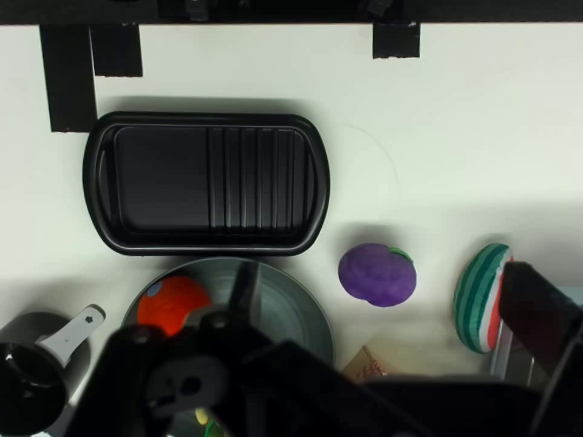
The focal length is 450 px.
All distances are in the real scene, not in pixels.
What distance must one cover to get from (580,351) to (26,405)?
589 mm

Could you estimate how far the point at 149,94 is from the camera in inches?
18.60

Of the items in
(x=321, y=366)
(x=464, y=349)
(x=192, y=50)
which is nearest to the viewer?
(x=321, y=366)

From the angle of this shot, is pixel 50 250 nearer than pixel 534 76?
No

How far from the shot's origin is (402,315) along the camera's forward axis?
1.795 ft

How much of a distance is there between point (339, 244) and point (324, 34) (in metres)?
0.231

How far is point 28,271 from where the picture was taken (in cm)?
52.1

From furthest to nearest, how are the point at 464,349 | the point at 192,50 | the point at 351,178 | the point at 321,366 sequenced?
the point at 464,349 → the point at 351,178 → the point at 192,50 → the point at 321,366

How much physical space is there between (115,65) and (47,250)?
22.5cm

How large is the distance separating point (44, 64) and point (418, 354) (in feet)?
1.775

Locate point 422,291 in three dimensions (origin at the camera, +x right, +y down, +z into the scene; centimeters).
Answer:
(15.9, 8.9, 54.0)

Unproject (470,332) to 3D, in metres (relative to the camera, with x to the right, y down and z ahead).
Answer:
(0.205, 0.131, 0.508)

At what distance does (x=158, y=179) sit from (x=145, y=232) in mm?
64

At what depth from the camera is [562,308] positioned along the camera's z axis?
0.411 ft

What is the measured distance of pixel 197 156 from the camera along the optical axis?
483 mm

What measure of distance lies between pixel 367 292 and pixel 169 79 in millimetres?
307

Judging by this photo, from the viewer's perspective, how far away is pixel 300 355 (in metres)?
0.095

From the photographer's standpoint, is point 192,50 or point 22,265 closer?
point 192,50

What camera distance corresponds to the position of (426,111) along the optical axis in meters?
0.484

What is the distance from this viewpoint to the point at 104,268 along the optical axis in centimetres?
52.2

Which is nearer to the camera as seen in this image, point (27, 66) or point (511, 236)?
point (27, 66)

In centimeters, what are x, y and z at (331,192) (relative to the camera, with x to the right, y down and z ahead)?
(4.5, -3.0, 50.6)

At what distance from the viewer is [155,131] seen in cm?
47.3
